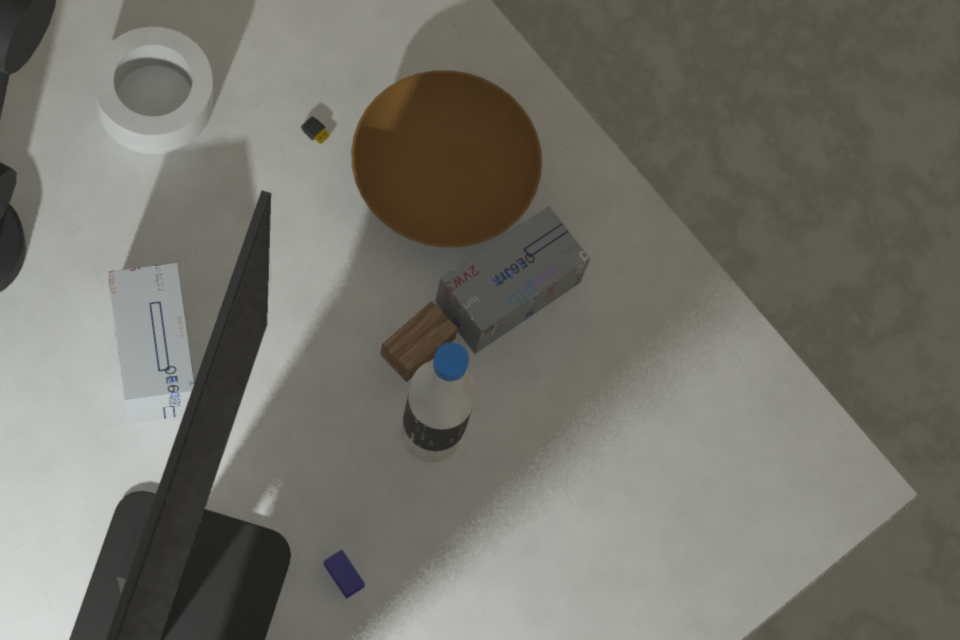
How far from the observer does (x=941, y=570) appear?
3161 millimetres

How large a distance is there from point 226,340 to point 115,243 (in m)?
0.48

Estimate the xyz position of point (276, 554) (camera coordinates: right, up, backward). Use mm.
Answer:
(-189, -218, -2206)

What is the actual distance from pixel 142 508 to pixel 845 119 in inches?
58.74

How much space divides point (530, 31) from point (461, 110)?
1017 mm

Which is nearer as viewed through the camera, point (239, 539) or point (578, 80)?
point (239, 539)

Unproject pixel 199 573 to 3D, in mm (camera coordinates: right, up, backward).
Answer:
(-259, -234, -2193)

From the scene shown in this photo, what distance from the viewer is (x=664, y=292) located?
2335mm

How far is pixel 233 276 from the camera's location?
6.004ft

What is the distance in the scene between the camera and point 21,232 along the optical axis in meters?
2.26

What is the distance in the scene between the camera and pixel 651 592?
2.24 meters

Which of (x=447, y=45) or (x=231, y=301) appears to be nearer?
(x=231, y=301)

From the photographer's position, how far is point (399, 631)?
220.4cm

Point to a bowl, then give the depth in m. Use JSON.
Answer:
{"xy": [446, 158], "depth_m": 2.354}

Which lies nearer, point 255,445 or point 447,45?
point 255,445

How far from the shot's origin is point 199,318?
228.2cm

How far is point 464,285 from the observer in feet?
7.36

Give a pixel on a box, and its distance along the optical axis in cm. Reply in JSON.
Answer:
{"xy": [151, 341], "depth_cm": 219.1}

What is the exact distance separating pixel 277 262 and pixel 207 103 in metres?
0.17
